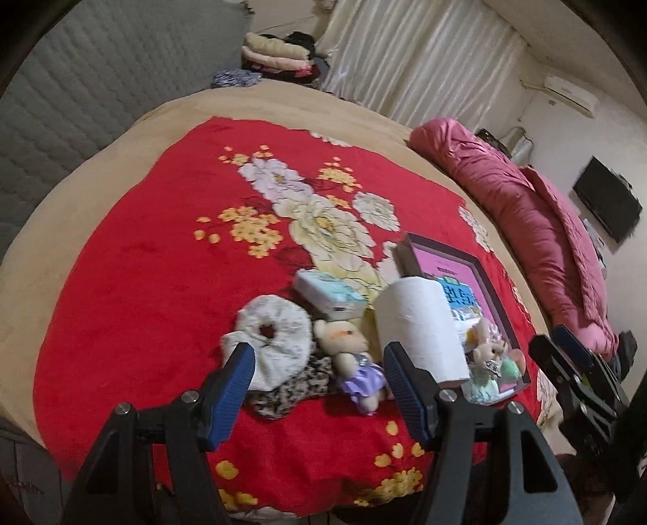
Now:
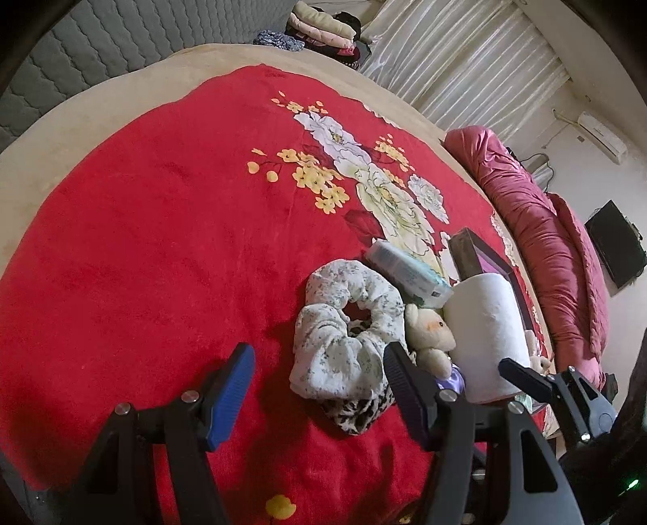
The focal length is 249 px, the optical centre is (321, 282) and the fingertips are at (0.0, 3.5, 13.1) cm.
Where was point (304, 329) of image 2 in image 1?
[224, 348]
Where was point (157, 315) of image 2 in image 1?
[141, 351]
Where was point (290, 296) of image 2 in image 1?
[225, 327]
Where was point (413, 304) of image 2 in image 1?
[320, 320]
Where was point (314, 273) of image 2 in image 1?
[240, 309]
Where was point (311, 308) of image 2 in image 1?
[228, 335]
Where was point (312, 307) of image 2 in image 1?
[229, 334]
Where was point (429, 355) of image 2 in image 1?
[338, 359]
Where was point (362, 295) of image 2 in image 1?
[270, 320]
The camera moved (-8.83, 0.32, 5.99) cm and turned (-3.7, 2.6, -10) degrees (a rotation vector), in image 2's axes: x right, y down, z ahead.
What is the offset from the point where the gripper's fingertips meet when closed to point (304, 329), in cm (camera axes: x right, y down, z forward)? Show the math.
Match in image 1: (224, 348)
Lens distortion: too large to triangulate
Depth by eye ≈ 12.9 cm
Right of the camera = (x - centre x) * depth / focal length = (304 - 321) * 12.9 / 249 = -0.9 cm
Down from the camera = (y - centre y) * depth / focal length = (329 - 282) * 12.9 / 249 = 2.4 cm
Offset = (right, down, depth) - fingertips = (-0.9, 2.4, 12.9) - (0.0, 3.5, 13.1) = (-0.9, -1.1, -0.2) cm
Would closing now pinch that exact spot? yes
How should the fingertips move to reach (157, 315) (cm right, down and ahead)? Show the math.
Match in image 1: (141, 351)
Lens distortion: too large to triangulate
Depth by eye ≈ 11.4 cm
Right of the camera ≈ -9.0 cm
Down from the camera ≈ 1.8 cm
Offset = (right, down, depth) - fingertips = (-9.0, 1.8, 11.4) - (0.0, 3.5, 13.1) = (-9.0, -1.7, -1.7) cm
Would closing now pinch that exact spot? no
